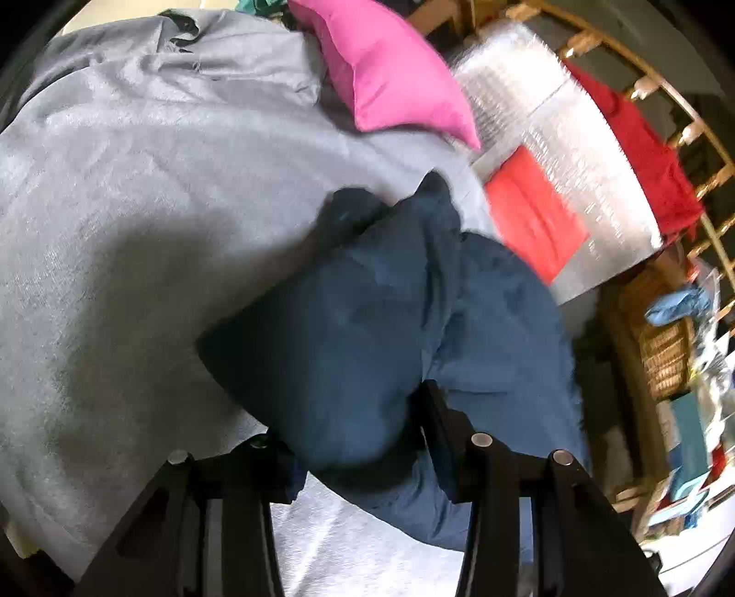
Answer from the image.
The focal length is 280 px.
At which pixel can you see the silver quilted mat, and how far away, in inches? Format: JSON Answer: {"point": [565, 152], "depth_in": 26.2}
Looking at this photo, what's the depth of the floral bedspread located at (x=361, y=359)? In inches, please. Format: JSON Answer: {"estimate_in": null}
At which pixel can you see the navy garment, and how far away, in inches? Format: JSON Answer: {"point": [367, 331], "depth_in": 4.2}
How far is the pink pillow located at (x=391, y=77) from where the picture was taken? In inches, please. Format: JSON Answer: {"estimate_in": 11.1}
